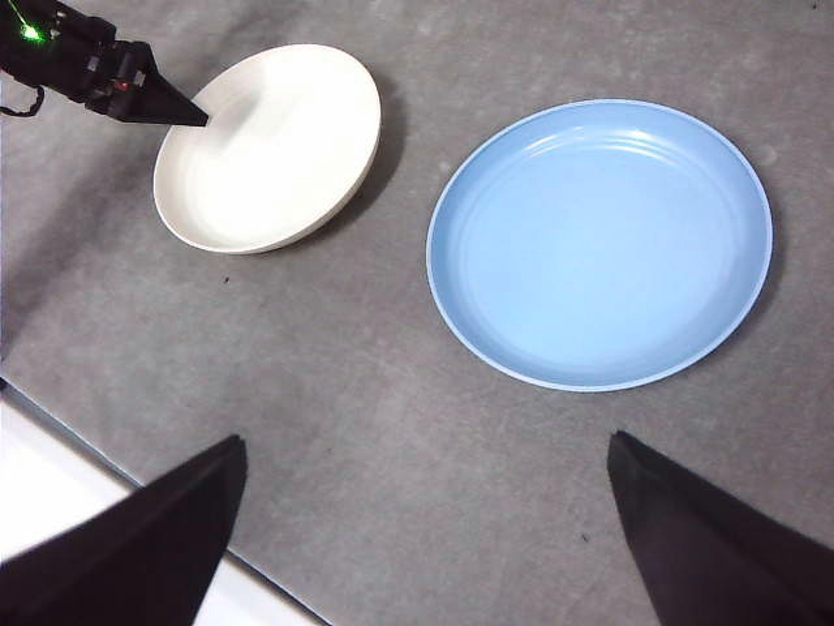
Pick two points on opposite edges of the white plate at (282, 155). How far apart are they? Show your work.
Physical span ≈ 19.6 cm
Opposite edges: (181, 238), (357, 62)
Span in the image = √((357 - 181)² + (238 - 62)²) = 249 px
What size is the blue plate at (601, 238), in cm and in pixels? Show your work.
Physical span ≈ 19.7 cm
Opposite edges: (428, 245), (770, 245)
Span in the image = 770 - 428 = 342 px
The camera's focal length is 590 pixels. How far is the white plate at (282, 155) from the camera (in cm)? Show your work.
Depth = focal length × physical span / span in the image = 590 × 19.6 / 249 = 46.4 cm
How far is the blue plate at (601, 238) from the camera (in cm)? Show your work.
Depth = focal length × physical span / span in the image = 590 × 19.7 / 342 = 34.0 cm
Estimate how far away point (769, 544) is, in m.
0.08
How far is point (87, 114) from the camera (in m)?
0.60
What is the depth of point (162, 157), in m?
0.49
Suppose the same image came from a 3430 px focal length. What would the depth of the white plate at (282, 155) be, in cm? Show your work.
Depth = focal length × physical span / span in the image = 3430 × 19.6 / 249 = 270.0 cm
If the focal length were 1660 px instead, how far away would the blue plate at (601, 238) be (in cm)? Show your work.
Depth = focal length × physical span / span in the image = 1660 × 19.7 / 342 = 95.6 cm
